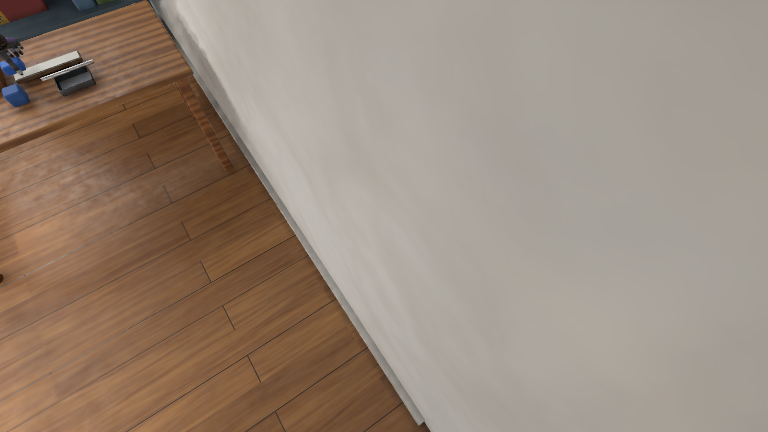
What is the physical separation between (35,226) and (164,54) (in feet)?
4.087

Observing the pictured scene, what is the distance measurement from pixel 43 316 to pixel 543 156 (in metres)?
2.436

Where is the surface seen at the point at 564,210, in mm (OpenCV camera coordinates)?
(138, -4, 308)

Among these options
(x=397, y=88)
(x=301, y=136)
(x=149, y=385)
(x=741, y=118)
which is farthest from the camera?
(x=149, y=385)

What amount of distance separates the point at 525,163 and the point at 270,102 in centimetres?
90.2

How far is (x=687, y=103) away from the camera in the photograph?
195 millimetres

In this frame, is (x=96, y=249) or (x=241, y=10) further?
(x=96, y=249)

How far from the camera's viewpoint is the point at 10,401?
5.710ft

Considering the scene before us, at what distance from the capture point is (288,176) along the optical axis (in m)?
1.490

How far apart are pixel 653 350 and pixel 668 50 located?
0.221 metres

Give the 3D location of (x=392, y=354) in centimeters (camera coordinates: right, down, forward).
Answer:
(3.2, 51.9, 151.2)

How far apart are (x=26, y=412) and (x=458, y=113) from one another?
2287 millimetres

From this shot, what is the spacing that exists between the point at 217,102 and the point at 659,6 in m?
2.689

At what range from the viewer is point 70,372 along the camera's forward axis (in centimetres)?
180.0

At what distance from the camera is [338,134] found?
0.702 meters

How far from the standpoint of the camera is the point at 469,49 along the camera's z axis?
30.8 centimetres

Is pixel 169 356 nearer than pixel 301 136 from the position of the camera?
No

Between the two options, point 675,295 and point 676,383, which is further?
point 676,383

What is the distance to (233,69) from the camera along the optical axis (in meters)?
1.329

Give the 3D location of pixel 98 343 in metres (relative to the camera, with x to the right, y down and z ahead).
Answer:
(-1.317, 0.588, 1.863)

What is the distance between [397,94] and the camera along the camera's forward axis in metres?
0.443

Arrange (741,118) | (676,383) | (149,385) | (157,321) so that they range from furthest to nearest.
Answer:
(157,321) → (149,385) → (676,383) → (741,118)

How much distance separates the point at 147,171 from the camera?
7.685 feet
